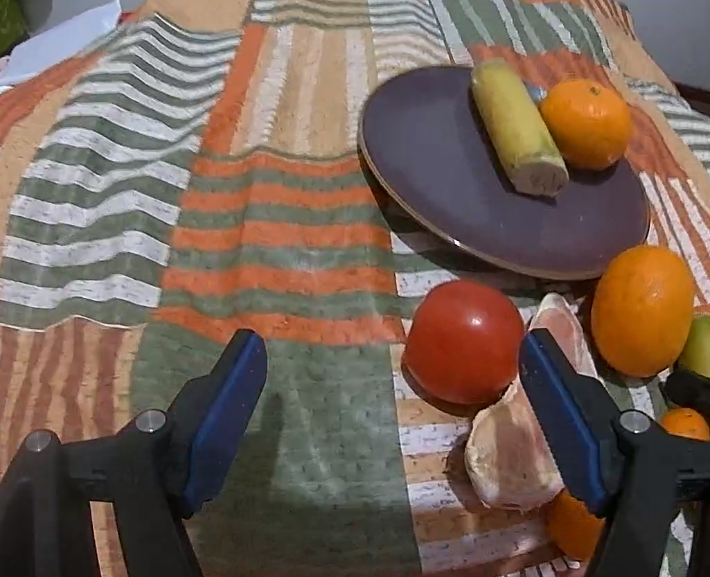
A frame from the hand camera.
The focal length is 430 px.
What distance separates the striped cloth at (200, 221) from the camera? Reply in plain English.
Roughly 21.0cm from the viewpoint.
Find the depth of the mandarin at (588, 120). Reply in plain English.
Approximately 21.7cm.
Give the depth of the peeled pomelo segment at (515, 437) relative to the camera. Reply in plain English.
13.2cm from the camera.
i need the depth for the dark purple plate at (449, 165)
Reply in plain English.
I'd estimate 23.9cm.
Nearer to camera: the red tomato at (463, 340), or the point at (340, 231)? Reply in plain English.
The red tomato at (463, 340) is closer.
